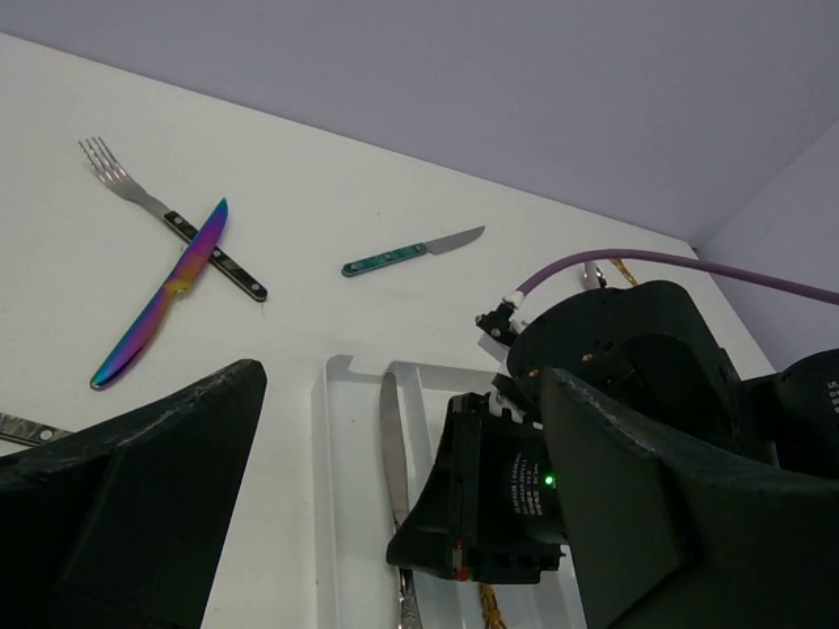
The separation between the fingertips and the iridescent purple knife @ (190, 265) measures 13.1 inches.
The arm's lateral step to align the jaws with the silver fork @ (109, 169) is 10.8 inches left.
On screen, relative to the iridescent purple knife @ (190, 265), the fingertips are lower.
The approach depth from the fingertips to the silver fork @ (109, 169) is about 12.2 inches.
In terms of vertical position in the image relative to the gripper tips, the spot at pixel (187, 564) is further down.
